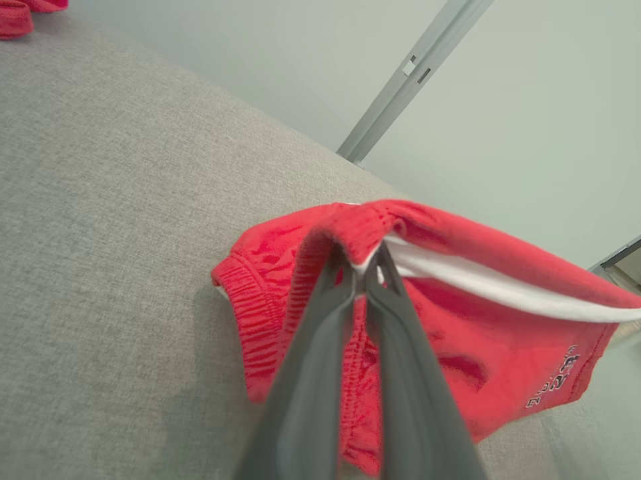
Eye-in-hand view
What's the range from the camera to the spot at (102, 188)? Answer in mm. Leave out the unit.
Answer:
194
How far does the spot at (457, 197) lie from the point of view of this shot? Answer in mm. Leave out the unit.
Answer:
862
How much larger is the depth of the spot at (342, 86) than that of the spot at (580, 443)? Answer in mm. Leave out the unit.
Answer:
346
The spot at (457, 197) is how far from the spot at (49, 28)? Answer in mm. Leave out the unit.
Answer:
847
